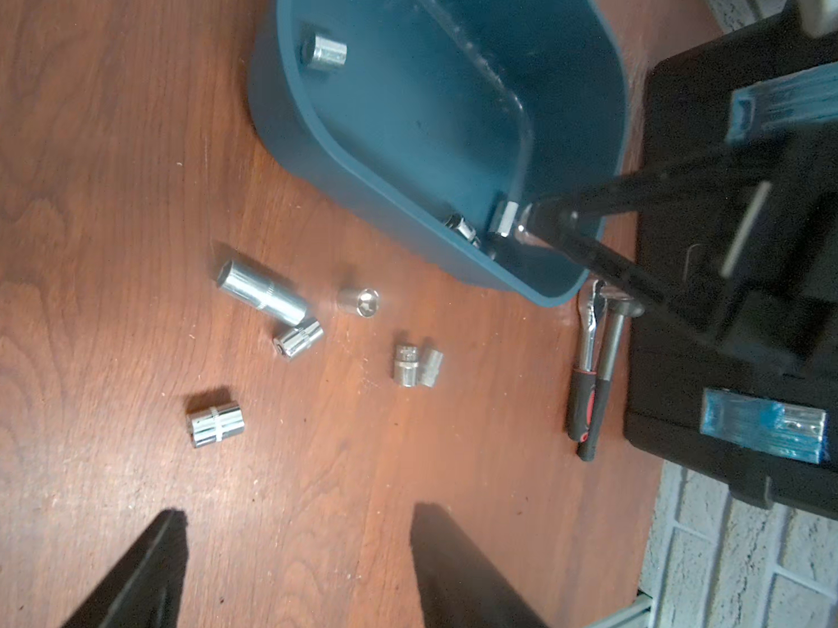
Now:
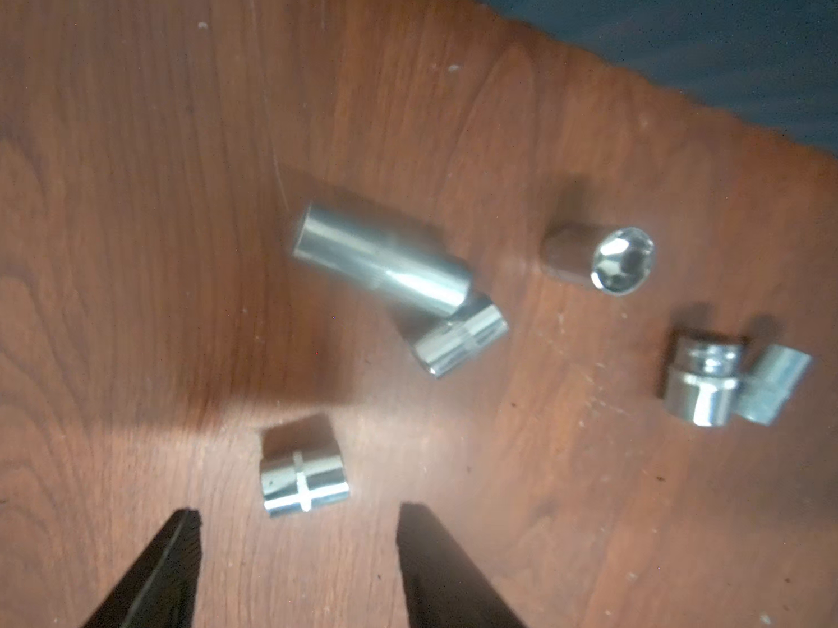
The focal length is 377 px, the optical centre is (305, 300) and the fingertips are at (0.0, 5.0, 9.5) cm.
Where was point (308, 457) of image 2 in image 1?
[220, 409]
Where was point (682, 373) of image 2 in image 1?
[399, 362]
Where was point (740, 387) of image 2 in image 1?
[420, 369]
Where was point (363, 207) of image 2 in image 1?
[255, 266]
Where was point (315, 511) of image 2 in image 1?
[222, 441]
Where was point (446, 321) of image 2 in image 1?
[295, 328]
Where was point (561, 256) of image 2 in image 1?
[346, 300]
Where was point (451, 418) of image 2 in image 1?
[296, 388]
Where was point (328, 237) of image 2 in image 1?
[242, 279]
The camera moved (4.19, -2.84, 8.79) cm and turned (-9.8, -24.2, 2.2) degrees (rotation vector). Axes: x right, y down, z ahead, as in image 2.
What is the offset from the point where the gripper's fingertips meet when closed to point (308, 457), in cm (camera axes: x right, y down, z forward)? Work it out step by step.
Same point in image 1: (220, 409)
Lens distortion: small
Without the rotation = (220, 409) rotated by (9.8, 24.2, -2.2) degrees = (385, 341)
Parallax in y = 341 - 457 = -116 px
Pixels from centre = 341 - 300 = 41 px
Depth = (focal length · move down - pixels from centre · move ahead) / parallax = (377 · (-2.84) - 41 · 8.79) / (-116) = (-1070.68 - 360.39) / (-116) = -1431.07 / (-116) = 12.3 cm
Right of the camera ≈ 0.1 cm
Down from the camera ≈ 4.8 cm
From the fingertips = (right, down, depth) - fingertips = (0.1, 4.8, 12.3) - (0.0, 5.0, 9.5) = (0.1, -0.2, 2.8) cm
Is that point where the fingertips would close? no
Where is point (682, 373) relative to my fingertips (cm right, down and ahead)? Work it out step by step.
Same point in image 1: (399, 362)
Lens distortion: small
Without the rotation = (399, 362) rotated by (9.8, 24.2, -2.2) degrees = (601, 295)
Parallax in x = 601 - 682 = -81 px
Pixels from centre = 601 - 305 = 296 px
Depth = (focal length · move right - pixels from centre · move ahead) / parallax = (377 · 4.19 - 296 · 8.79) / (-81) = (1579.63 - 2601.84) / (-81) = -1022.21 / (-81) = 12.6 cm
Right of the camera ≈ 12.7 cm
Down from the camera ≈ 2.3 cm
From the fingertips = (right, down, depth) - fingertips = (12.7, 2.3, 12.6) - (0.0, 5.0, 9.5) = (12.7, -2.7, 3.1) cm
Is that point where the fingertips would close? no
